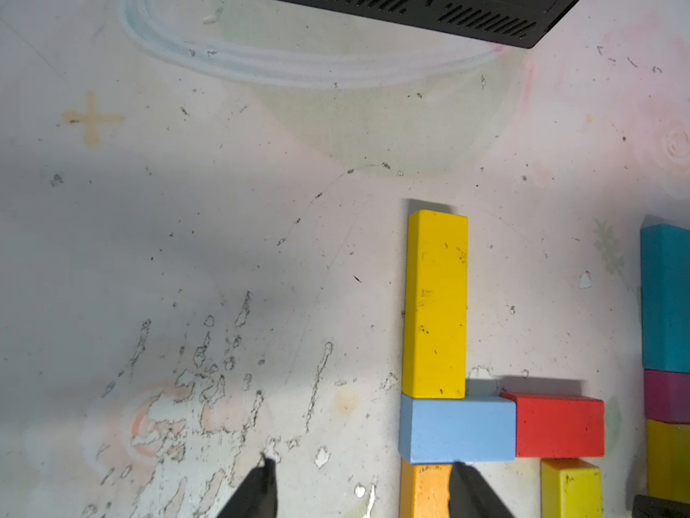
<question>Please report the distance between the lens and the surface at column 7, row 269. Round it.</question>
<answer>6 inches</answer>
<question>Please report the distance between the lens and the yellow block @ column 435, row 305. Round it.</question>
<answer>7 inches</answer>
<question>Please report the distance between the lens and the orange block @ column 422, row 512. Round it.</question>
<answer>7 inches</answer>
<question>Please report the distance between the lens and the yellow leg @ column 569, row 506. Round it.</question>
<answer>7 inches</answer>
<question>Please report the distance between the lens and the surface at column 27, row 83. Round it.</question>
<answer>6 inches</answer>
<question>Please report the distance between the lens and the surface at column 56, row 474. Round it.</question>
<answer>6 inches</answer>
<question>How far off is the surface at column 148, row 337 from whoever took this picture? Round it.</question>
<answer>6 inches</answer>
